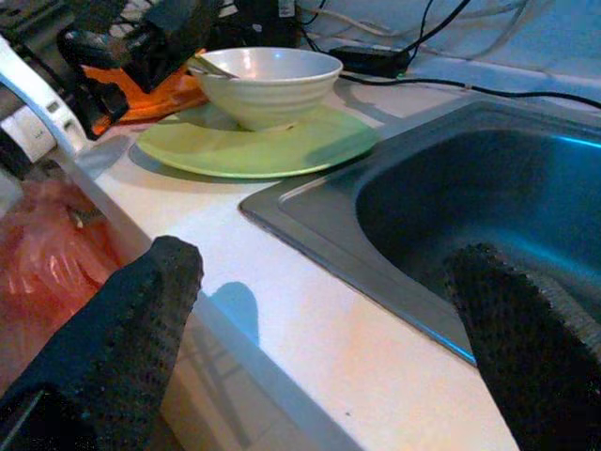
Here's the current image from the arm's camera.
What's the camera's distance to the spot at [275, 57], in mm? 448
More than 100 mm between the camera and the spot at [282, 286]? Yes.
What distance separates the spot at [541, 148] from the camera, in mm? 442
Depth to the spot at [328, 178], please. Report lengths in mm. 324
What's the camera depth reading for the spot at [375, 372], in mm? 171
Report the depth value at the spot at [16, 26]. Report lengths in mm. 198
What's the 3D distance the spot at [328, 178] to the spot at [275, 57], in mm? 207
